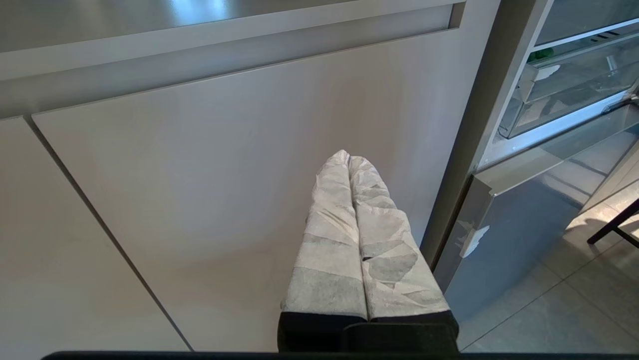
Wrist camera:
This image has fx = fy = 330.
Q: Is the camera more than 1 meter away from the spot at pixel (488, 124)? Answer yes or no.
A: No.
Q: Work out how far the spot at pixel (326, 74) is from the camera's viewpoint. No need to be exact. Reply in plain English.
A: From the look of it, the spot at pixel (326, 74) is 0.35 meters from the camera.
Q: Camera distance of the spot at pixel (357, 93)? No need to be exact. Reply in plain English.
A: From the lens, the spot at pixel (357, 93) is about 0.38 meters away.
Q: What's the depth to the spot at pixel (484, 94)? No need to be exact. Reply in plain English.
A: The depth of the spot at pixel (484, 94) is 0.51 meters.
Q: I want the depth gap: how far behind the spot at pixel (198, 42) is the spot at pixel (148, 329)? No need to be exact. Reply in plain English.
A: Along the optical axis, the spot at pixel (148, 329) lies beyond the spot at pixel (198, 42) by 0.19 meters.
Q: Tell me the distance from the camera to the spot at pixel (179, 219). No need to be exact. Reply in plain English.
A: The distance between the camera and the spot at pixel (179, 219) comes out to 0.37 meters.
